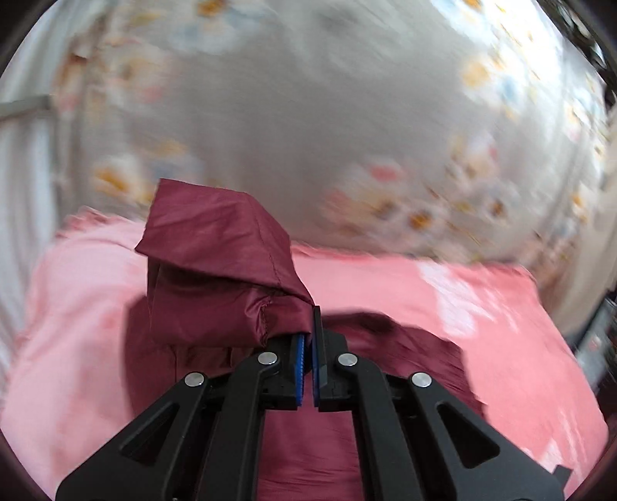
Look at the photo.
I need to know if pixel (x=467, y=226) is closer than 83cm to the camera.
Yes.
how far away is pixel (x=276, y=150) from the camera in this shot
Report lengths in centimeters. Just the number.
38.6
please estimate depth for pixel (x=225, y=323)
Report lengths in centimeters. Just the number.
9.4
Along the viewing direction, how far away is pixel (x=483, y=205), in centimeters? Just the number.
52.9
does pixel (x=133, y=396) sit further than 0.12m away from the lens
Yes.
